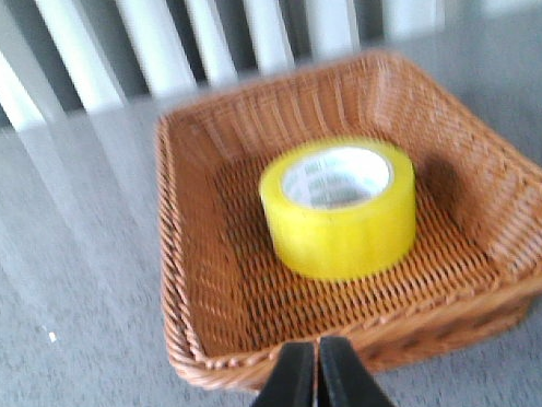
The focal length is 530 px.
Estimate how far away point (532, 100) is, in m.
0.56
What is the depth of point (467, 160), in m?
0.40
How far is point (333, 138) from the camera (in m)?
0.53
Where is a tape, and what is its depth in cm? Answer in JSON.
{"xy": [338, 196], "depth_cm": 43.9}
